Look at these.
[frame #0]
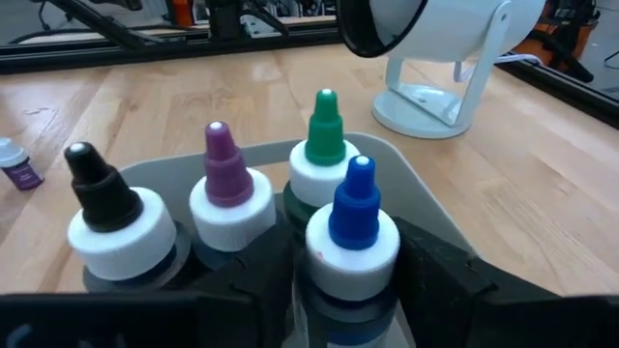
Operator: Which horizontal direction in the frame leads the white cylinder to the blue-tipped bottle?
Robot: right
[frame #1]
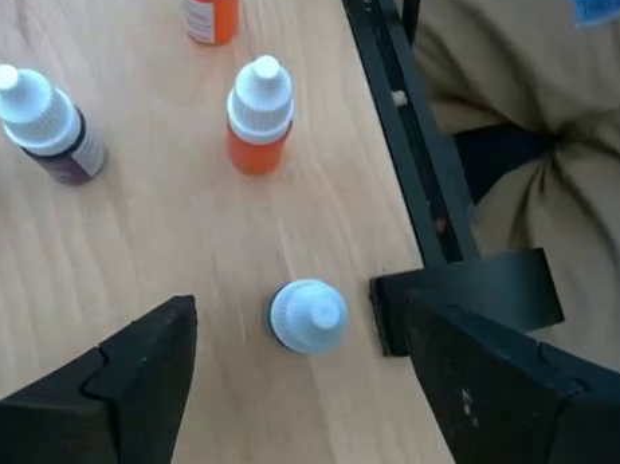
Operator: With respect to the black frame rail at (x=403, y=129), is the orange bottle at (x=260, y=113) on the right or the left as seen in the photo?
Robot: left
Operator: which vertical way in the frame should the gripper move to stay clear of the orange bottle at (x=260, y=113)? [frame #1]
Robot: down
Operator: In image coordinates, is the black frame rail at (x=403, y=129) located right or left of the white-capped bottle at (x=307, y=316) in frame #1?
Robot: right
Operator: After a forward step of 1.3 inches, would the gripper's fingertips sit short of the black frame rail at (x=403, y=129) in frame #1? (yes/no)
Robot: yes
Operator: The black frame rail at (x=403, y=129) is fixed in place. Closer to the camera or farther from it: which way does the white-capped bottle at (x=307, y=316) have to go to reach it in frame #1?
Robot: farther
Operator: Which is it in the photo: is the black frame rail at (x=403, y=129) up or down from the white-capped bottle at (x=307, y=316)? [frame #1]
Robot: up
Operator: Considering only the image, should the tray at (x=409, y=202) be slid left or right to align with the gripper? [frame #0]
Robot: left
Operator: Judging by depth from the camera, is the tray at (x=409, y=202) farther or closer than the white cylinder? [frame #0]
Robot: farther
